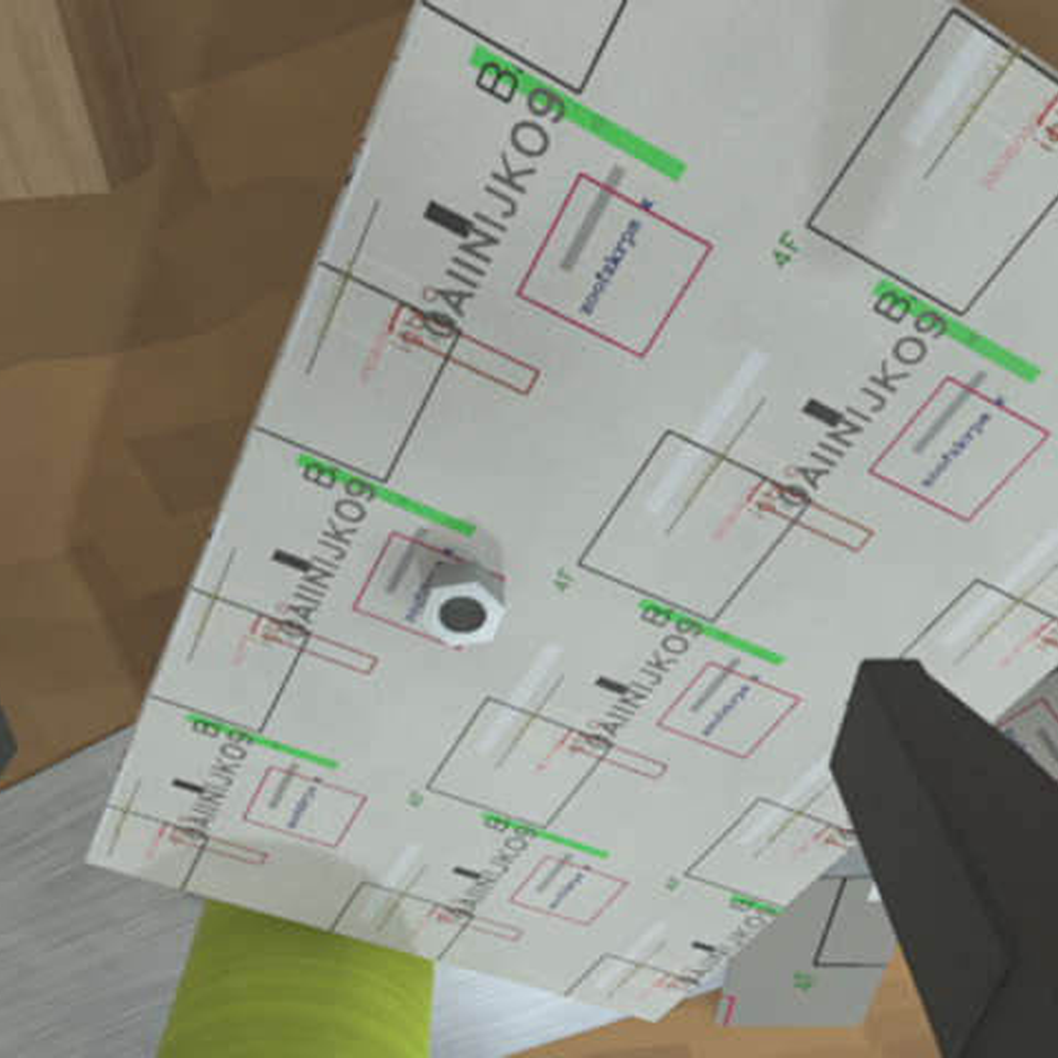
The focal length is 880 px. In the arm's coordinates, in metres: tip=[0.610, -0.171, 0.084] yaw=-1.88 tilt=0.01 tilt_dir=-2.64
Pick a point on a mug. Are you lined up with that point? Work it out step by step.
Mug: pixel (294, 992)
Spot straight below the gripper: (442, 531)
Error right in the picture ≈ -0.036 m
Error up in the picture ≈ -0.118 m
Picture right, in the arm's axes = (cos(yaw), sin(yaw)) = (cos(-1.88), sin(-1.88)) = (-0.304, -0.953)
Picture up, in the arm's axes = (-sin(yaw), cos(yaw)) = (0.953, -0.304)
Move = error right × picture right + error up × picture up = -0.036 × (-0.304, -0.953) + (-0.118) × (0.953, -0.304) = (-0.102, 0.070) m
Goal = tip + move = (0.610, -0.171) + (-0.102, 0.070) = (0.508, -0.101) m
Distance to move = √((-0.102)² + 0.070²) = 0.124 m
Lined up (within 0.02 m)? 0.124 ≥ 0.02, so no
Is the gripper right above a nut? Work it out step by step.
Nut: pixel (457, 618)
Spot straight below the gripper: (442, 531)
Error right in the picture ≈ 0.002 m
Error up in the picture ≈ -0.017 m
Picture right, in the arm's axes = (cos(yaw), sin(yaw)) = (cos(-1.88), sin(-1.88)) = (-0.304, -0.953)
Picture up, in the arm's axes = (-sin(yaw), cos(yaw)) = (0.953, -0.304)
Move = error right × picture right + error up × picture up = 0.002 × (-0.304, -0.953) + (-0.017) × (0.953, -0.304) = (-0.017, 0.003) m
Goal = tip + move = (0.610, -0.171) + (-0.017, 0.003) = (0.593, -0.168) m
Distance to move = √((-0.017)² + 0.003²) = 0.017 m
Lined up (within 0.02 m)? 0.017 < 0.02, so yes
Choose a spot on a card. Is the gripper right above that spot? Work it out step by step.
Card: pixel (812, 959)
Spot straight below the gripper: (442, 531)
Error right in the picture ≈ 0.118 m
Error up in the picture ≈ -0.201 m
Picture right, in the arm's axes = (cos(yaw), sin(yaw)) = (cos(-1.88), sin(-1.88)) = (-0.304, -0.953)
Picture up, in the arm's axes = (-sin(yaw), cos(yaw)) = (0.953, -0.304)
Move = error right × picture right + error up × picture up = 0.118 × (-0.304, -0.953) + (-0.201) × (0.953, -0.304) = (-0.227, -0.051) m
Goal = tip + move = (0.610, -0.171) + (-0.227, -0.051) = (0.383, -0.222) m
Distance to move = √((-0.227)² + (-0.051)²) = 0.233 m
Lined up (within 0.02 m)? 0.233 ≥ 0.02, so no
